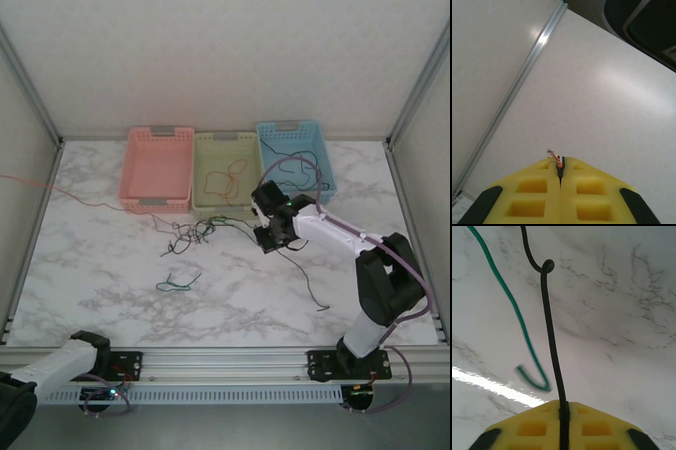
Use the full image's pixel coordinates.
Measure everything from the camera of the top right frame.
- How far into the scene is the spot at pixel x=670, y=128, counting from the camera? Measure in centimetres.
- Close to 71.8 centimetres.
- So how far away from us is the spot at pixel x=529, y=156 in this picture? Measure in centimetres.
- It's about 80.2 centimetres away.
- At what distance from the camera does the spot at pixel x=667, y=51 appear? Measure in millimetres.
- Around 1173 millimetres.
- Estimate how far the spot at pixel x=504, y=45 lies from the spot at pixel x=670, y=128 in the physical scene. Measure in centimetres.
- Straight line: 66.9 centimetres.
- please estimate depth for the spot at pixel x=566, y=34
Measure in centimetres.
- 71.9 centimetres, roughly.
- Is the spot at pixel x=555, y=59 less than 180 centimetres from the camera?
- yes
